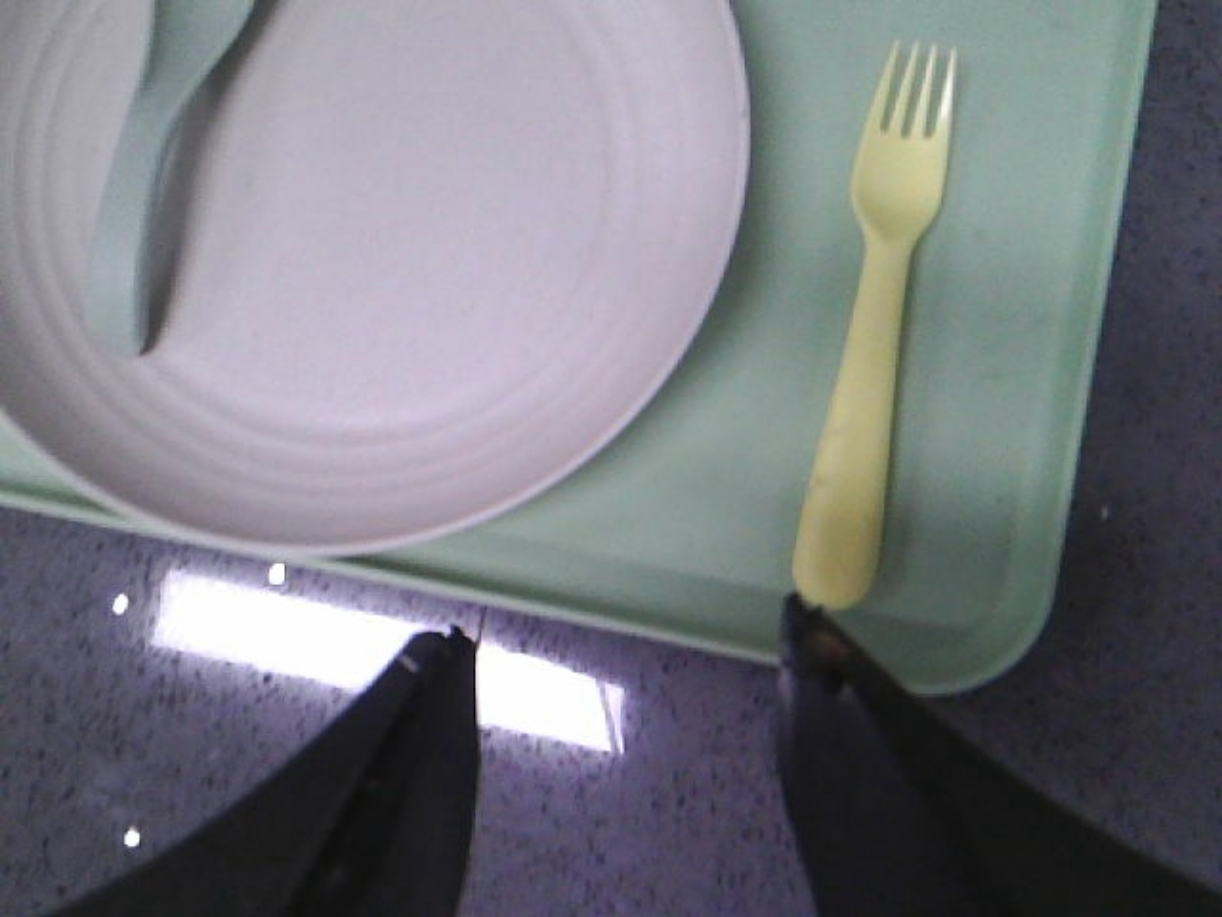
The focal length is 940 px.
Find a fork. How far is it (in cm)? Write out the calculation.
Location: (902, 153)
Endpoints: (826, 608), (920, 48)
Size in pixels = √((920 − 826)² + (608 − 48)²) = 568 px
Actual size ≈ 15.9 cm
Distance from the camera = focal length × actual size / size in pixels = 940 × 15.9 / 568 = 26.3 cm
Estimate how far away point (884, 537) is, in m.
0.259
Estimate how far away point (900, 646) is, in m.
0.253
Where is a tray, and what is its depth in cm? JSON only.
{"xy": [663, 543], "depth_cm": 26.2}
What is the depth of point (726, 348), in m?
0.266
